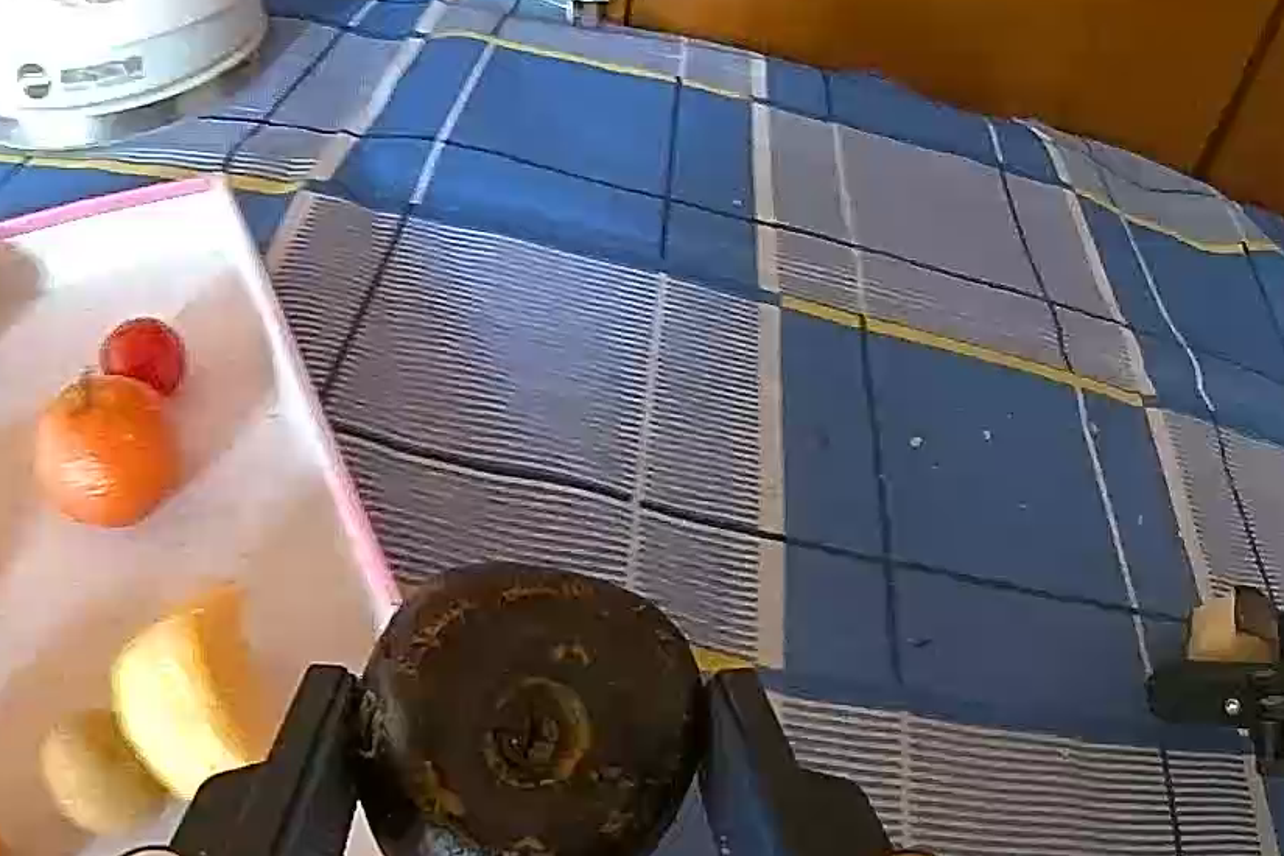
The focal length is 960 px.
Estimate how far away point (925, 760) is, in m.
0.223
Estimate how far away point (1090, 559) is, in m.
0.278
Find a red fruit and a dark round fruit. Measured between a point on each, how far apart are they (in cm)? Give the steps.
Red fruit: at (148, 355), depth ≈ 25.3 cm
Dark round fruit: at (529, 705), depth ≈ 10.4 cm
Gap in the image plane ≈ 11.9 cm
Depth gap = 25.3 - 10.4 = 14.9 cm
Total distance = √(gap in the image plane² + depth gap²) = √(11.9² + 14.9²) = 19.1 cm
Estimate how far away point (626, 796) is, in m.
0.103
